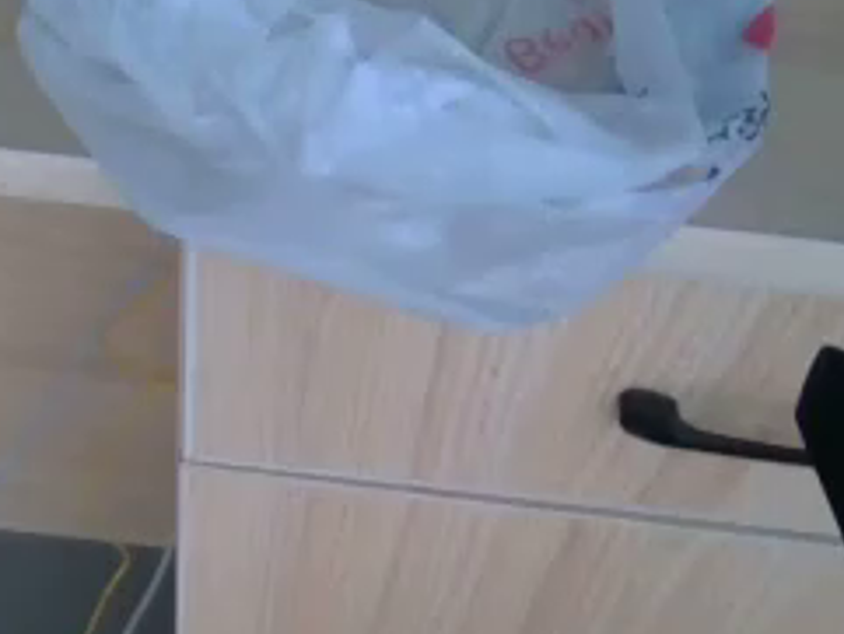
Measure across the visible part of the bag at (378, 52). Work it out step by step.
Physical size ≈ 24.7 cm
Edge pixels: (22, 52), (768, 52)
Apparent size = 768 − 22 = 746 px
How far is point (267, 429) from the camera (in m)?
0.46
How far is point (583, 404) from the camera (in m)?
0.43
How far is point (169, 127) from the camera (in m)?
0.32
